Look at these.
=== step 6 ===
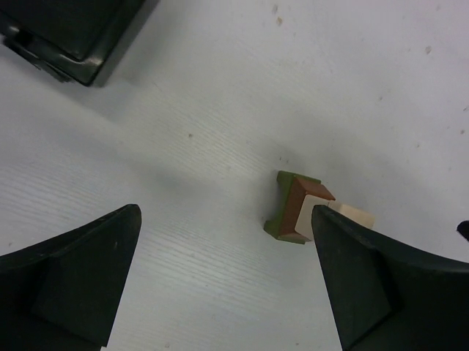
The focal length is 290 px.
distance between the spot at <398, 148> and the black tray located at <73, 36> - 0.313 metres
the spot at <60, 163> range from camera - 0.215 metres
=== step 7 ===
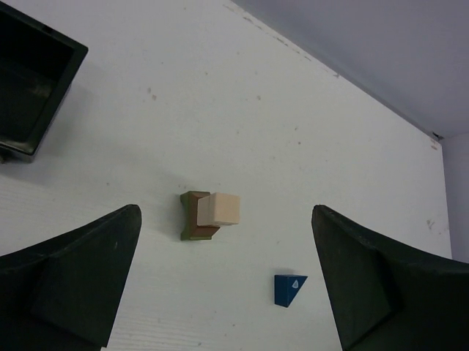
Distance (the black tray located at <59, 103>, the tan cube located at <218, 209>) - 0.175 metres
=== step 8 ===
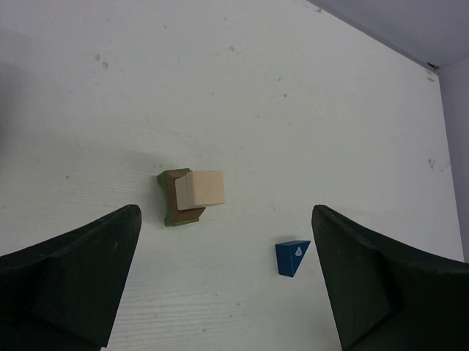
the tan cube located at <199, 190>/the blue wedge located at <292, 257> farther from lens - The blue wedge
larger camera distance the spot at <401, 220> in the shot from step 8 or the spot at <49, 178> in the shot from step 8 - The spot at <401, 220> in the shot from step 8
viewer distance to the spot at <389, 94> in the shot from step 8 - 0.618 metres
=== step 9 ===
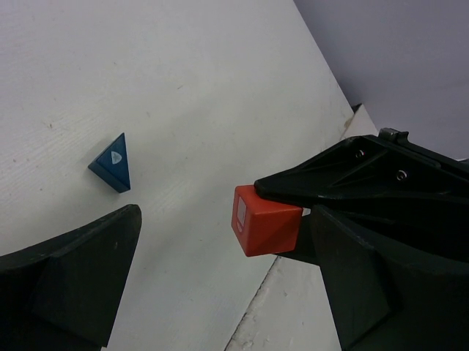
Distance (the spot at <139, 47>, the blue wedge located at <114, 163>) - 0.163 metres
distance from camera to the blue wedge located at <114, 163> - 0.268 metres
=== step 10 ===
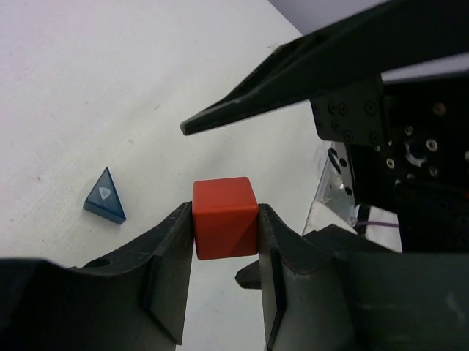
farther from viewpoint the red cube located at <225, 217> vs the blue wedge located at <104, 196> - The blue wedge
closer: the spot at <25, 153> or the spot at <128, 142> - The spot at <25, 153>
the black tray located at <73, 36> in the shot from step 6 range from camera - 0.143 metres
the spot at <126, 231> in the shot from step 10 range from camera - 0.301 metres
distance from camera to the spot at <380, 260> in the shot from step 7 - 0.079 metres
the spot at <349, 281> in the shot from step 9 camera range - 0.101 metres
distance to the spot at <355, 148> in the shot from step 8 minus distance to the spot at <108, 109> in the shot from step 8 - 0.215 metres
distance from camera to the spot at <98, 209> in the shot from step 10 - 0.274 metres
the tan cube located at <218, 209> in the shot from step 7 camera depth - 0.289 metres
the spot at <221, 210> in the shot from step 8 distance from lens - 0.360 metres
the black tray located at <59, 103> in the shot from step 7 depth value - 0.252 metres
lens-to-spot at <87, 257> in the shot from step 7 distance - 0.098 metres
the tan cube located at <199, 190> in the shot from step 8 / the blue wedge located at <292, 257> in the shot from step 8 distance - 0.188 metres
